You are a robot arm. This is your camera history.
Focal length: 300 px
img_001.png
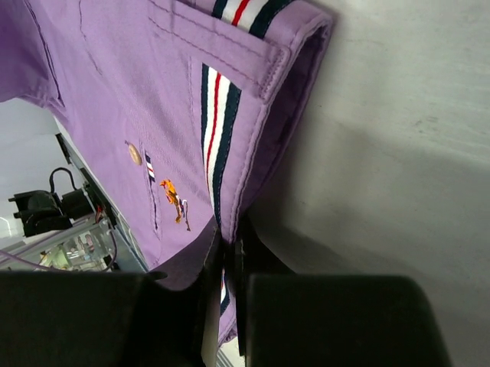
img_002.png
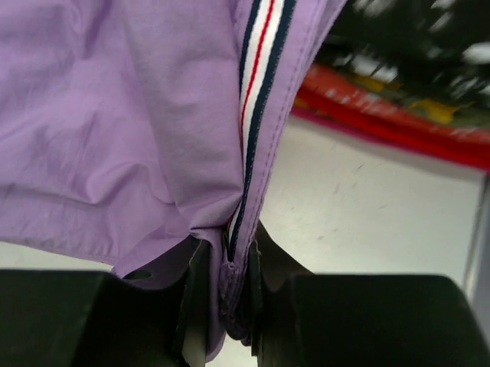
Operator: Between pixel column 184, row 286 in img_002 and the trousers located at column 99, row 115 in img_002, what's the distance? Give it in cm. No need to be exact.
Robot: 18 cm
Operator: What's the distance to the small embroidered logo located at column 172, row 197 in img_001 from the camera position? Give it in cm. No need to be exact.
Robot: 18 cm
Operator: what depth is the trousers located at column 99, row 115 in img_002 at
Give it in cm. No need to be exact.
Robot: 21 cm
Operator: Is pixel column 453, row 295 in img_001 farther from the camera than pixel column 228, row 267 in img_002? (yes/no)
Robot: no
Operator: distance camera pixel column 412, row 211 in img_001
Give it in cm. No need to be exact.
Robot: 7 cm
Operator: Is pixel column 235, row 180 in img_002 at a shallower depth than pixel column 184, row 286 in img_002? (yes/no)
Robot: no
